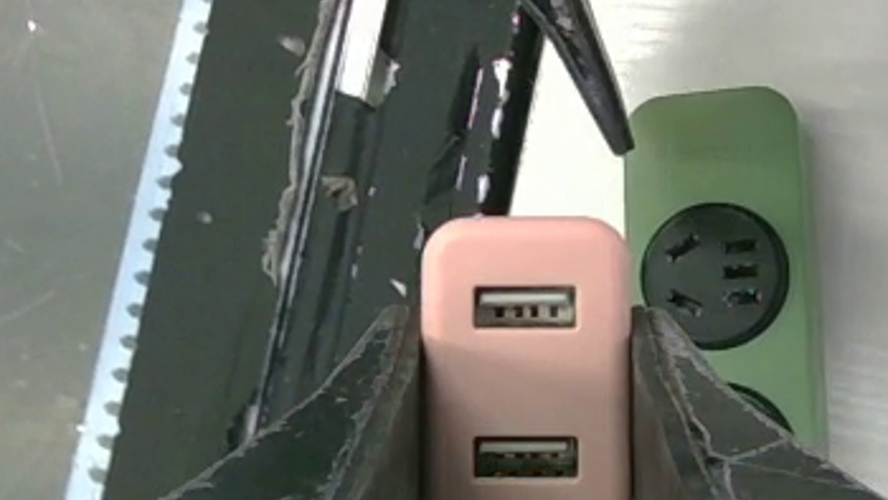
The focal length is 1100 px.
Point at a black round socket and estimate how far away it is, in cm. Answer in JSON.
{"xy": [714, 257], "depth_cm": 27.1}
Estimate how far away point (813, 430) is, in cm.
26.0
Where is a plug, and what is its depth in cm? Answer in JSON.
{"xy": [526, 478], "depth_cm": 13.0}
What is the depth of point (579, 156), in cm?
32.2
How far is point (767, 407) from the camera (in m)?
0.262
